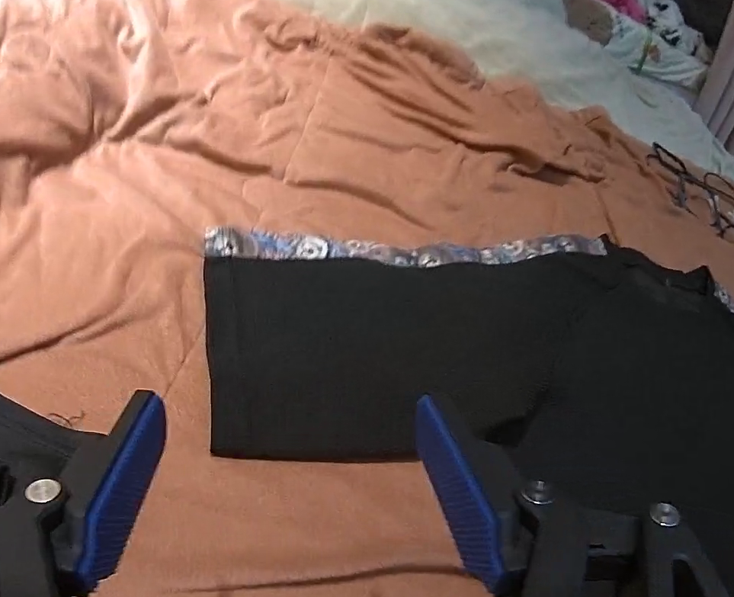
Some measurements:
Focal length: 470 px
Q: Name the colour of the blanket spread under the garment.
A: orange-brown
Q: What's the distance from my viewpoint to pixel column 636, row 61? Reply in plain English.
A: From the viewpoint of this photo, pixel column 636, row 61 is 1.213 m away.
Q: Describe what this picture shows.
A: A black short-sleeved garment with a patterned strip along its sleeve lies on an orange-brown blanket, with a gripper's two blue-padded jaws in front and a pair of glasses off to the right.
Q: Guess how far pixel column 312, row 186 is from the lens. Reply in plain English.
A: The depth of pixel column 312, row 186 is 0.406 m.
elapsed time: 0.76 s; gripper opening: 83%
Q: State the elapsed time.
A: 0.76 s
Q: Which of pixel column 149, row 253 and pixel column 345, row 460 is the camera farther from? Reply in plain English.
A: Between pixel column 149, row 253 and pixel column 345, row 460, the one lying at greater depth is pixel column 149, row 253.
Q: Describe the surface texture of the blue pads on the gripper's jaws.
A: ridged, with fine parallel lines
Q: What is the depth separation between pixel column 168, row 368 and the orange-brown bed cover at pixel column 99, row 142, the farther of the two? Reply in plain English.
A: The depth gap between pixel column 168, row 368 and the farther orange-brown bed cover at pixel column 99, row 142 is 0.102 m.
